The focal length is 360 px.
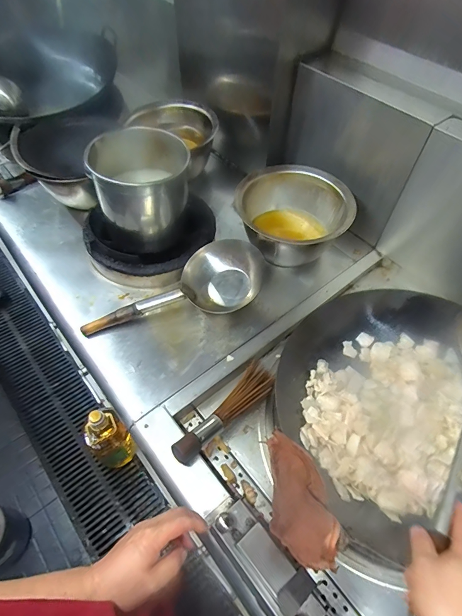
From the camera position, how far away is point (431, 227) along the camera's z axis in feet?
3.432

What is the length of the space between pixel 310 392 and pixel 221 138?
971 millimetres

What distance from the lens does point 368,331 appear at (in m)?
0.770

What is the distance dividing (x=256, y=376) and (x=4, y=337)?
1.485m

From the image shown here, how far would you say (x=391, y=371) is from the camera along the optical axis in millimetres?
767

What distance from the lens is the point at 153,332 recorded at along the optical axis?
0.818 metres

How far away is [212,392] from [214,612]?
0.883 meters

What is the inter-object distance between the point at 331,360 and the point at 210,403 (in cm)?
28.6

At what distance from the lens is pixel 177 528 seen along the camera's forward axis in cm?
44.9

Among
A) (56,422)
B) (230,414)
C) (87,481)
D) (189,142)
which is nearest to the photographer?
(230,414)

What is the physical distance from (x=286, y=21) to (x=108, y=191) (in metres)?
0.587

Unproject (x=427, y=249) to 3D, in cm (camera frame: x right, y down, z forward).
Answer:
(58.1, -17.4, 105.0)

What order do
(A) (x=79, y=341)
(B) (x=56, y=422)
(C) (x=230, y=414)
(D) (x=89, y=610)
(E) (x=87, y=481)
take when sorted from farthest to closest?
(B) (x=56, y=422) > (E) (x=87, y=481) > (A) (x=79, y=341) > (C) (x=230, y=414) > (D) (x=89, y=610)

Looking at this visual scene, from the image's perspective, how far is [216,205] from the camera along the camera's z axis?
1248 mm

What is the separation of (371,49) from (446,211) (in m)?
0.473

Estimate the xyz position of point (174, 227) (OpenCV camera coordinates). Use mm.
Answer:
(-146, -210, 923)

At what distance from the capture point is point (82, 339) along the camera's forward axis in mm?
825

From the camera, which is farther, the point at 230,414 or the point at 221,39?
the point at 221,39

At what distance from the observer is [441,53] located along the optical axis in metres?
0.785

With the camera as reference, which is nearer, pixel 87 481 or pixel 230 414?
pixel 230 414

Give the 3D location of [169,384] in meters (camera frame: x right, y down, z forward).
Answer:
(-0.129, 0.161, 0.747)

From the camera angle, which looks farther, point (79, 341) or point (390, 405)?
point (79, 341)

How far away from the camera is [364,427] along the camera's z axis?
0.686 metres
